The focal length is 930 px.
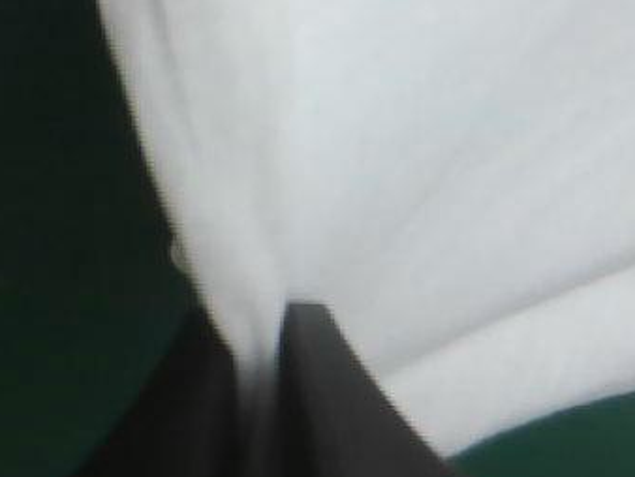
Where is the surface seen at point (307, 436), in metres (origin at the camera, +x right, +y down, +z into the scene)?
(-0.001, 0.018, 0.090)

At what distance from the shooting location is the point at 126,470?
0.082 metres

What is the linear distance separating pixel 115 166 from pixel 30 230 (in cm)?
1.8

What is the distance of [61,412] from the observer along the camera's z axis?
17.7 cm

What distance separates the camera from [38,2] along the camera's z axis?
0.445 feet

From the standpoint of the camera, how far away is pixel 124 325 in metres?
0.171

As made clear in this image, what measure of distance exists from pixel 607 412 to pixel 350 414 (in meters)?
0.139

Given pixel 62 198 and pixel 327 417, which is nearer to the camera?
pixel 327 417

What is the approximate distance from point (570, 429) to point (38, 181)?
0.424 ft

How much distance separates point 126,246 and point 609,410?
11.5 centimetres

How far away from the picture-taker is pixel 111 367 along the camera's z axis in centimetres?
17.5

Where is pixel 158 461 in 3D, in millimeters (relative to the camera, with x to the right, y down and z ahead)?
(-14, 19, 83)

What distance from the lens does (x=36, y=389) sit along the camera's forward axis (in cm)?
17.3

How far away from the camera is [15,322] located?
16.4 cm

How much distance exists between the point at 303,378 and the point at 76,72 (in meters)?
0.071

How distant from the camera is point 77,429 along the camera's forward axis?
0.180 meters

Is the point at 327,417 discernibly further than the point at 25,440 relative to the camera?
No

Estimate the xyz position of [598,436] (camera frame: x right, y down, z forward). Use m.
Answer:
(0.061, 0.043, 0.218)

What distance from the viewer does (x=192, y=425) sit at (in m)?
0.089
